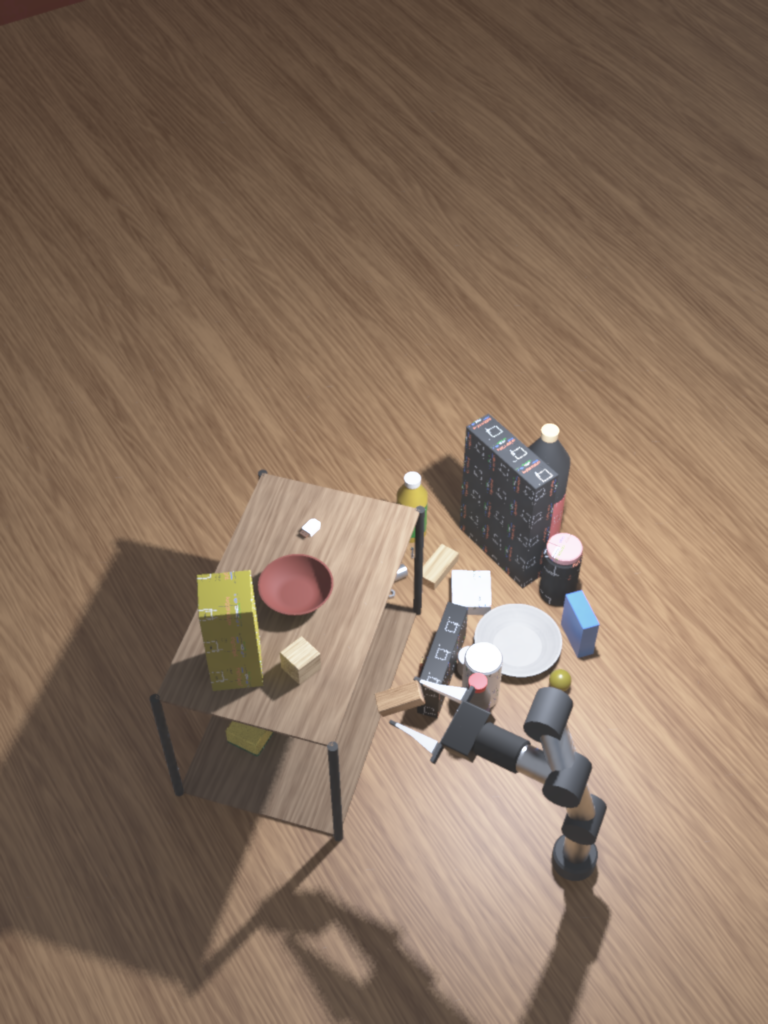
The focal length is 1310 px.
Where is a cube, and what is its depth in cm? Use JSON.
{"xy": [300, 660], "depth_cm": 196.0}
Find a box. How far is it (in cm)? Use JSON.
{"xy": [230, 630], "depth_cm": 186.0}
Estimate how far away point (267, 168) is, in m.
3.291
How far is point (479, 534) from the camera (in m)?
2.498
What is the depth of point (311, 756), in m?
2.236
